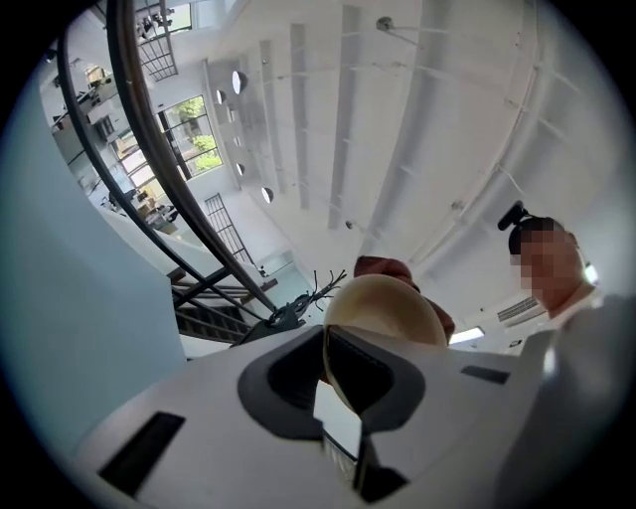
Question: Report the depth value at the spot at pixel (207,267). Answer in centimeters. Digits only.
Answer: 230.7

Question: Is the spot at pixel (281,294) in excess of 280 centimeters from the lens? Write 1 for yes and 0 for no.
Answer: 1

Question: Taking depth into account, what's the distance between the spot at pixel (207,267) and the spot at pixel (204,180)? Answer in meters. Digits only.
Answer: 5.356

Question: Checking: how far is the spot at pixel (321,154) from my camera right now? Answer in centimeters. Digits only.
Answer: 362.3

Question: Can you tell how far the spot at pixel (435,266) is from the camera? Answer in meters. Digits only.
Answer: 2.357

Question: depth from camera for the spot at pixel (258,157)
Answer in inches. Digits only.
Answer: 221.1

